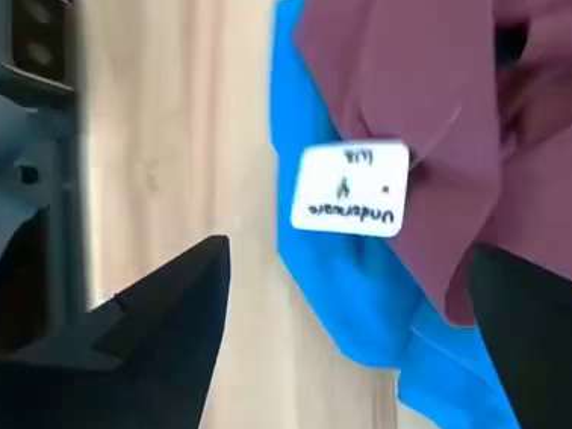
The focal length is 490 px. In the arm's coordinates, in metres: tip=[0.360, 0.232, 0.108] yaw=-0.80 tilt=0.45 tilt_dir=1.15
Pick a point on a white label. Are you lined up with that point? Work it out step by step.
White label: pixel (350, 188)
Where the gripper would land: (369, 239)
Offset right in the image ≈ -0.007 m
Offset up in the image ≈ 0.018 m
Image right, in the arm's axes = (cos(yaw), sin(yaw)) = (cos(-0.80), sin(-0.80)) = (0.697, -0.717)
Image up, in the arm's axes = (-sin(yaw), cos(yaw)) = (0.717, 0.697)
Move = offset right × image right + offset up × image up = -0.007 × (0.697, -0.717) + 0.018 × (0.717, 0.697) = (0.008, 0.018) m
New position = tip + move = (0.360, 0.232) + (0.008, 0.018) = (0.368, 0.250) m
Length of the move = √(0.008² + 0.018²) = 0.01970 m
Lined up (within 0.02 m)? 0.01970 < 0.02, so yes
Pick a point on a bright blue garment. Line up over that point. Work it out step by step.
Bright blue garment: pixel (350, 310)
Where the gripper would land: (369, 239)
Offset right in the image ≈ -0.009 m
Offset up in the image ≈ -0.031 m
Image right, in the arm's axes = (cos(yaw), sin(yaw)) = (cos(-0.80), sin(-0.80)) = (0.697, -0.717)
Image up, in the arm's axes = (-sin(yaw), cos(yaw)) = (0.717, 0.697)
Move = offset right × image right + offset up × image up = -0.009 × (0.697, -0.717) + (-0.031) × (0.717, 0.697) = (-0.028, -0.015) m
New position = tip + move = (0.360, 0.232) + (-0.028, -0.015) = (0.332, 0.217) m
Length of the move = √((-0.028)² + (-0.015)²) = 0.032 m
Already lined up (within 0.02 m)? 0.032 ≥ 0.02, so no
